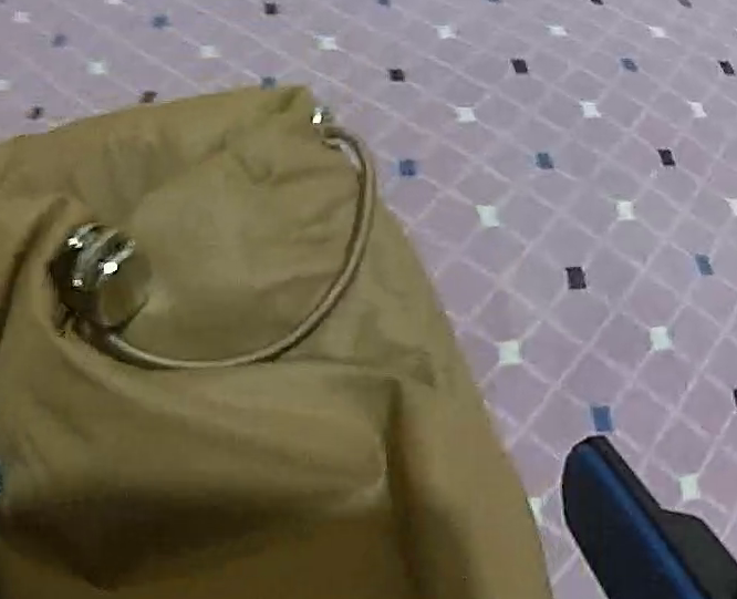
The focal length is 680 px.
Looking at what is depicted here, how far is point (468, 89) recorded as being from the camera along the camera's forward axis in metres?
0.275

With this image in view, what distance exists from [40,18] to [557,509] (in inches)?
13.09

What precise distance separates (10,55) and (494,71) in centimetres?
23.6

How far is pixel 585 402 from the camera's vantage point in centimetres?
20.6

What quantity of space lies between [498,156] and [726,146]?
10.6 centimetres

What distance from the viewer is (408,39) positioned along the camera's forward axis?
11.48 inches

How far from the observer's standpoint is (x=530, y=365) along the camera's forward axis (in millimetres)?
212

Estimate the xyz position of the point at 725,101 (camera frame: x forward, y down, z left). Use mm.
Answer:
(275, -86, -168)

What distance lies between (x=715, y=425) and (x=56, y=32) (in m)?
0.339

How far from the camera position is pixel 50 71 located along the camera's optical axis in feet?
0.934

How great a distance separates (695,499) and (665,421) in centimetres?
2.8

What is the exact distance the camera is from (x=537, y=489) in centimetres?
19.2

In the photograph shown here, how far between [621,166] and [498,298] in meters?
0.083

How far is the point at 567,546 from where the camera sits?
18.3 cm

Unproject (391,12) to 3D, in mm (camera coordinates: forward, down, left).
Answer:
(302, -134, -13)

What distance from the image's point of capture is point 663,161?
25.6 centimetres

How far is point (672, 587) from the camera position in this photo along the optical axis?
8.0 cm

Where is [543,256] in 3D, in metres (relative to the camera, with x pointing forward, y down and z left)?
(0.233, -0.014, -0.062)
